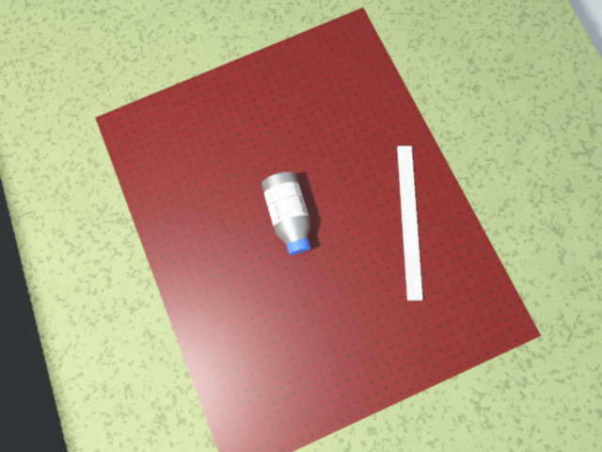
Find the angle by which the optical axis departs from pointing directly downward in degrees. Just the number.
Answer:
13
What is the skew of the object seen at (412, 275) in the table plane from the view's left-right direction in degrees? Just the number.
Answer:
89
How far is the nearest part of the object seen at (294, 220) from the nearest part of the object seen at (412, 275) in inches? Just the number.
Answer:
5.1
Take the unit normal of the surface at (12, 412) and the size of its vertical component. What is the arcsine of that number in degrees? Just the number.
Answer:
0
